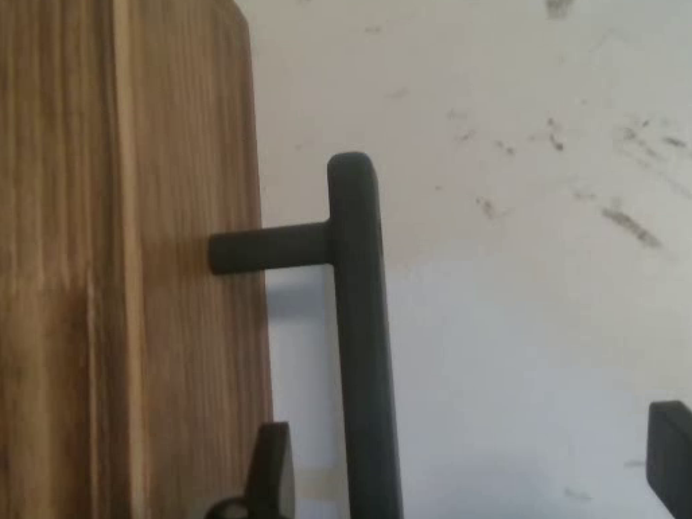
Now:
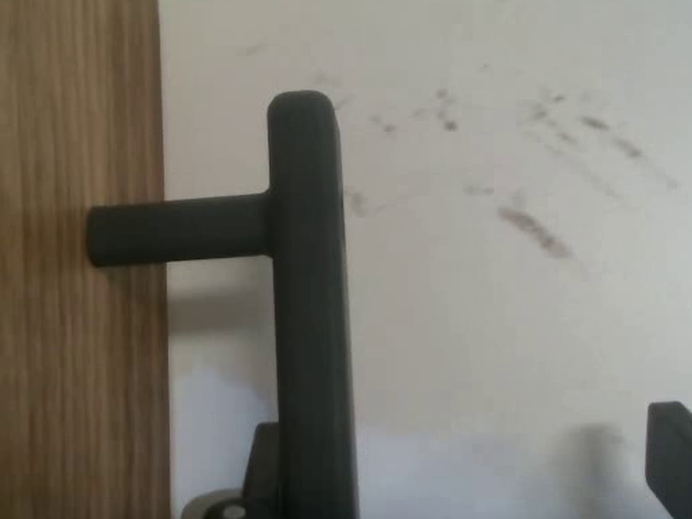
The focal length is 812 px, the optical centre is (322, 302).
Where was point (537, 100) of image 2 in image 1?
[628, 124]
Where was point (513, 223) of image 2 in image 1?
[612, 222]
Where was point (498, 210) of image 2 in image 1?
[601, 210]
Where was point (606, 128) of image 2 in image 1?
[684, 145]
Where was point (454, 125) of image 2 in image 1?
[562, 146]
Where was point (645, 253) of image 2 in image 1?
out of view
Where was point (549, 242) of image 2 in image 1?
[644, 235]
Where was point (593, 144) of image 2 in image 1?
[674, 158]
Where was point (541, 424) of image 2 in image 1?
[639, 375]
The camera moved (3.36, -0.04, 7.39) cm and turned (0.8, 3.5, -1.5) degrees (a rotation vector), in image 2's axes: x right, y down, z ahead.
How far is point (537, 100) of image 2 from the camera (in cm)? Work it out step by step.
Match in image 1: (628, 124)
Lens distortion: small
Corrected for the turn = (628, 124) rotated by (-0.8, -3.5, 1.5) degrees = (576, 147)
Shift in y = 147 - 100 = 47 px
Pixels from centre = 147 - 302 = -155 px
Depth = (focal length * move down - pixels from centre * move ahead) / shift = (812 * (-0.04) - (-155) * 7.39) / 47 = (-32.48 - (-1145.45)) / 47 = 1112.97 / 47 = 23.7 cm
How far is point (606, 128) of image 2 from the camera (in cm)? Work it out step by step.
Match in image 1: (684, 145)
Lens distortion: small
Corrected for the turn = (684, 145) rotated by (-0.8, -3.5, 1.5) degrees = (629, 169)
Shift in y = 169 - 128 = 41 px
Pixels from centre = 169 - 302 = -133 px
Depth = (focal length * move down - pixels from centre * move ahead) / shift = (812 * (-0.04) - (-133) * 7.39) / 41 = (-32.48 - (-982.87)) / 41 = 950.39 / 41 = 23.2 cm
